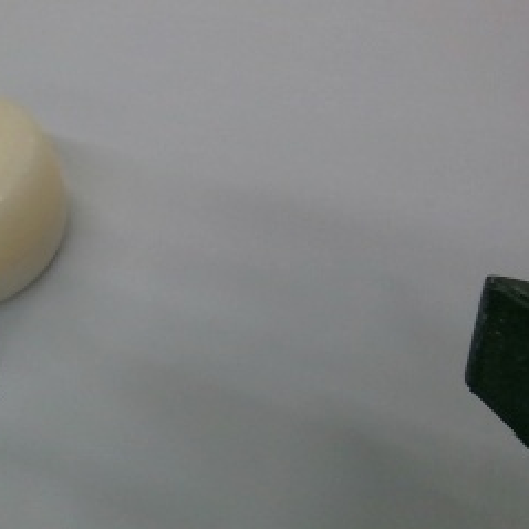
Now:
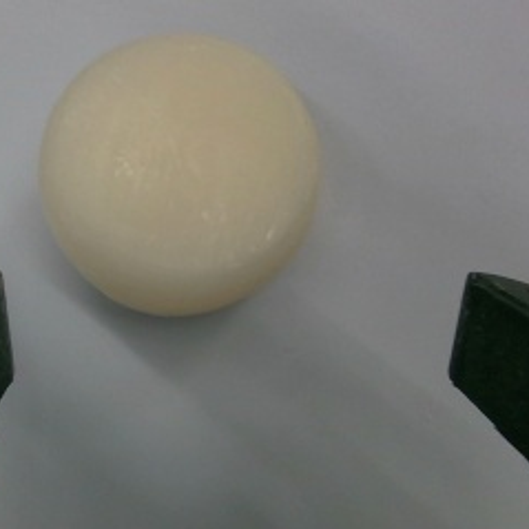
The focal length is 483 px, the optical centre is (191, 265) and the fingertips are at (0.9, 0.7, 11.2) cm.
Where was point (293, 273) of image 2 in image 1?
[77, 254]
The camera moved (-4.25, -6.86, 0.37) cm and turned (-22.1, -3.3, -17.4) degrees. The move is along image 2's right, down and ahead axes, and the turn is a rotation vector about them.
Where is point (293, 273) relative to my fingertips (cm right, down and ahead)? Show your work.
In image 1: (77, 254)
Lens distortion: small
With the camera's turn undone = (77, 254) rotated by (22.1, 3.3, 17.4) degrees = (135, 26)
Shift in y = 26 − 273 = -247 px
Pixels from centre = 26 − 265 = -239 px
Depth = (focal length × move down − pixels from centre × move ahead) ÷ shift = (483 × (-6.86) − (-239) × 0.37) ÷ (-247) = (-3313.38 − (-88.43)) ÷ (-247) = -3224.95 ÷ (-247) = 13.1 cm
Right of the camera = (x − centre x) × depth ÷ focal length = (293 − 191) × 13.1 ÷ 483 = 2.8 cm
Down from the camera = (y − centre y) × depth ÷ focal length = (273 − 265) × 13.1 ÷ 483 = 0.2 cm
Offset = (right, down, depth) − fingertips = (2.8, 0.2, 13.1) − (0.9, 0.7, 11.2) = (1.9, -0.5, 1.9) cm
If I closed now, would that point be between the fingertips? no
